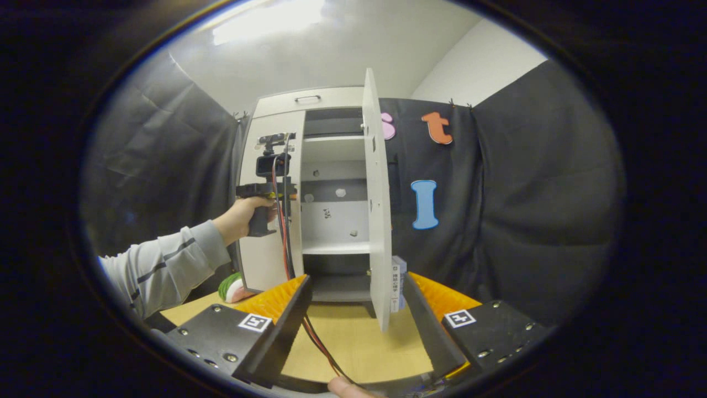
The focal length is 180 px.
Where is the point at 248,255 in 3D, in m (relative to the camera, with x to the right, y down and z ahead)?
(-0.338, 0.188, 0.468)

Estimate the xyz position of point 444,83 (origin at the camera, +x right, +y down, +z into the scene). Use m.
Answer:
(0.858, -1.290, 1.148)

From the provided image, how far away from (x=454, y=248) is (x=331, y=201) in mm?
800

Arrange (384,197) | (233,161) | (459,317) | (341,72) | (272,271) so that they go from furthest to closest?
(341,72)
(233,161)
(272,271)
(384,197)
(459,317)

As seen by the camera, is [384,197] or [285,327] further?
[384,197]

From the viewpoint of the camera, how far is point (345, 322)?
0.542 meters

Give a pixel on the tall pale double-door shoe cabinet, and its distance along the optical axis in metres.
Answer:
(309, 193), 0.905 metres

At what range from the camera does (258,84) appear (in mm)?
1362

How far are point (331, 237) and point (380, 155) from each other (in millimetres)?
640

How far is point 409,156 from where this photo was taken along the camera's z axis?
96.9 cm

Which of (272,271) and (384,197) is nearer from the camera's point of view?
(384,197)

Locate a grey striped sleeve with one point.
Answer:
[165, 265]

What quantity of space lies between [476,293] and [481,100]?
149.3 centimetres

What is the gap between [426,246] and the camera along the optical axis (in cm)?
95.0

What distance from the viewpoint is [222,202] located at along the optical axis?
77.0 centimetres

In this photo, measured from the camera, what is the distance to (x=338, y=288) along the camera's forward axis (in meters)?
0.725

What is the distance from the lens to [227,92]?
1.272m

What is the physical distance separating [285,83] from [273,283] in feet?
7.123

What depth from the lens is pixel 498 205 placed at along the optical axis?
78.3cm
